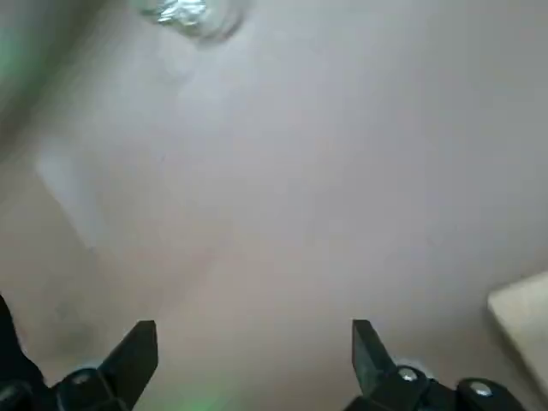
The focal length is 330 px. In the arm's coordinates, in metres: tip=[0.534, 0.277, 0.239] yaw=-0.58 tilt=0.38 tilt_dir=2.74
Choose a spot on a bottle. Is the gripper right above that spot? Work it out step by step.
Bottle: pixel (190, 13)
Where the gripper would land: (345, 219)
Gap right in the picture ≈ -0.188 m
Gap up in the picture ≈ 0.239 m
Picture right, in the arm's axes = (cos(yaw), sin(yaw)) = (cos(-0.58), sin(-0.58)) = (0.836, -0.548)
Picture up, in the arm's axes = (-sin(yaw), cos(yaw)) = (0.548, 0.836)
Move = gap right · picture right + gap up · picture up = -0.188 · (0.836, -0.548) + 0.239 · (0.548, 0.836) = (-0.026, 0.303) m
Target = tip + move = (0.534, 0.277) + (-0.026, 0.303) = (0.508, 0.580) m
Length of the move = √((-0.026)² + 0.303²) = 0.304 m
Lined up (within 0.02 m)? 0.304 ≥ 0.02, so no
